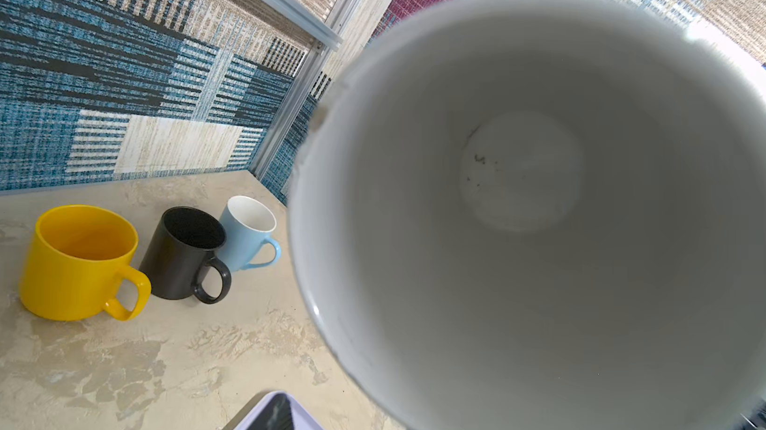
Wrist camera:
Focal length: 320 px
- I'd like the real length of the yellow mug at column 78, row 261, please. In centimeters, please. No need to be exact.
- approx. 12 cm
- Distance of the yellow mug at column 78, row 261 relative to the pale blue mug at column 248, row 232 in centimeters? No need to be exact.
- approx. 20 cm
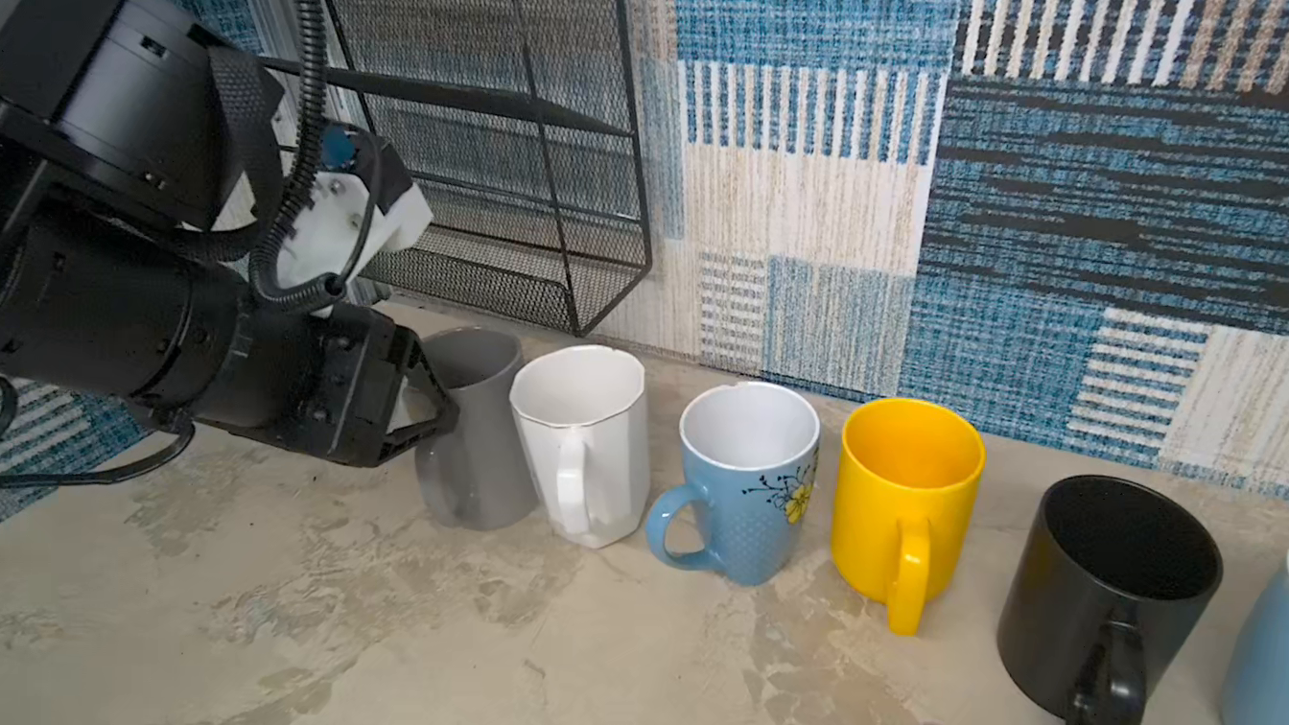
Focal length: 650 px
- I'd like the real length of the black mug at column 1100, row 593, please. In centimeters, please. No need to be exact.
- approx. 12 cm
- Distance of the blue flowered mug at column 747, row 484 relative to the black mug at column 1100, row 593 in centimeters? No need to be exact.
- approx. 18 cm
